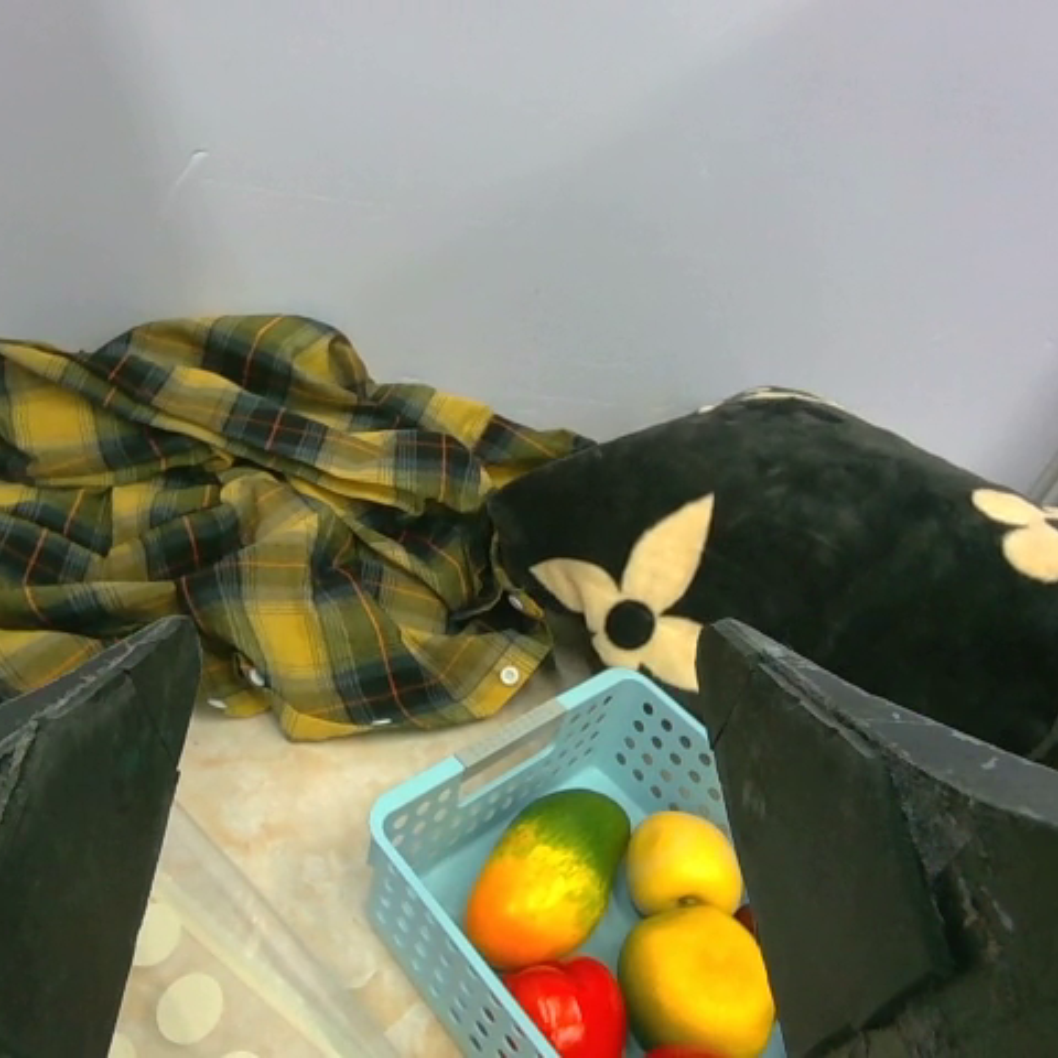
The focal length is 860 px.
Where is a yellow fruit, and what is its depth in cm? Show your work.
Location: (679, 849)
Endpoints: (684, 812), (684, 902)
Apparent span = 902 - 812 = 90 px
Real span ≈ 4.9 cm
Distance = focal length * real span / apparent span = 860 * 4.9 / 90 = 46.8 cm
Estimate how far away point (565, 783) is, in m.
0.557
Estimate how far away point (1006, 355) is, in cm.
86.1
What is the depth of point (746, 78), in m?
0.658
